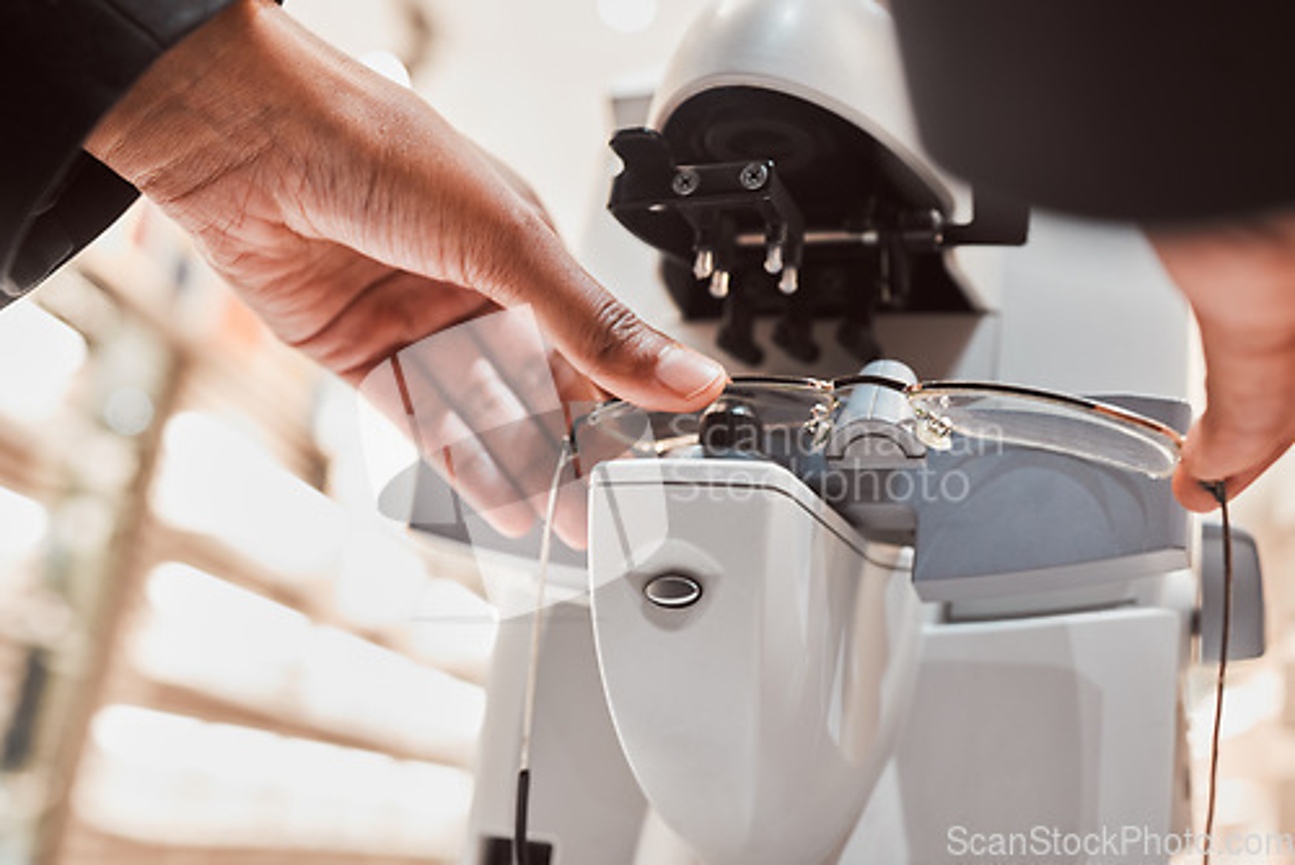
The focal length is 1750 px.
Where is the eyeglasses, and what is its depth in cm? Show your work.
Position in the image: (918, 418)
Edge pixels: (586, 418), (1182, 438)
Apparent size = √((1182 - 586)² + (438 - 418)²) = 596 px
Actual size ≈ 13.3 cm
Distance from the camera = focal length × actual size / apparent size = 1750 × 13.3 / 596 = 39.1 cm
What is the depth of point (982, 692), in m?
0.489
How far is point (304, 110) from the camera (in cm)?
38.7
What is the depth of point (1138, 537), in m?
0.431
